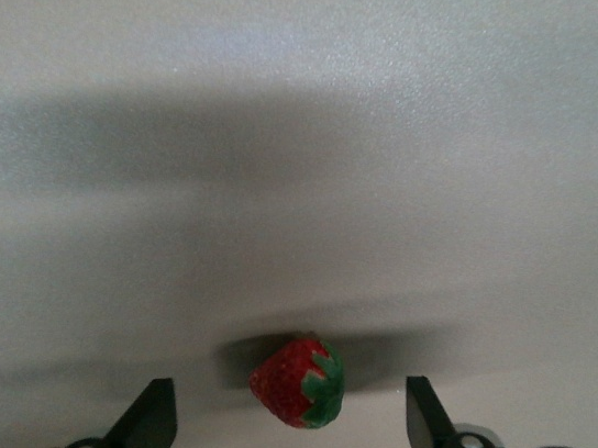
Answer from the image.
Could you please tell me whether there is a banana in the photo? No, there isn't.
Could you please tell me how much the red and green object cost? Sorry, the photo can't show its price.
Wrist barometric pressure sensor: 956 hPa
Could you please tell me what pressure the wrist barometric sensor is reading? The wrist barometric pressure sensor reads 956 hPa.
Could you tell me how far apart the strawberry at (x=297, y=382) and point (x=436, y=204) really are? About 7.9 cm, straight-line.
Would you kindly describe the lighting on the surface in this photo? The lighting is rather dim and uneven, with soft shadows across the pale surface.
